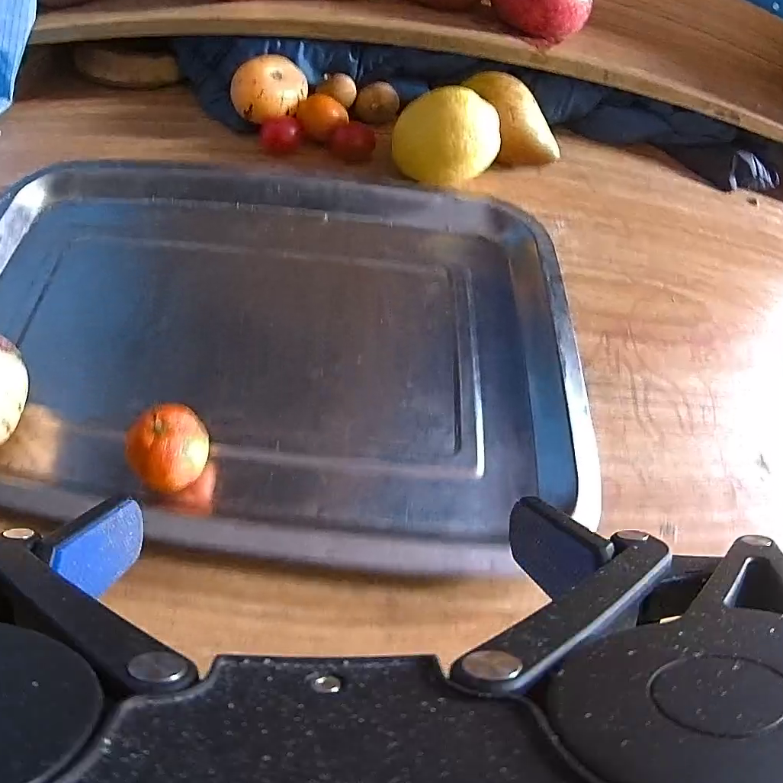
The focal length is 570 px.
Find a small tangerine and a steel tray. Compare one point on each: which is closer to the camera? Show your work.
Small tangerine: pixel (165, 445), depth: about 19.0 cm
Steel tray: pixel (562, 373), depth: about 22.7 cm
Depths: 19.0 < 22.7
Answer: small tangerine
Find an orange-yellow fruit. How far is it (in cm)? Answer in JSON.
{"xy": [269, 88], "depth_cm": 31.0}
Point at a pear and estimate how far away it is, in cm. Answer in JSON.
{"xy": [516, 117], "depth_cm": 30.4}
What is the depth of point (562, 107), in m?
0.344
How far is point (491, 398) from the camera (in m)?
0.233
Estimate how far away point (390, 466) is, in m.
0.214
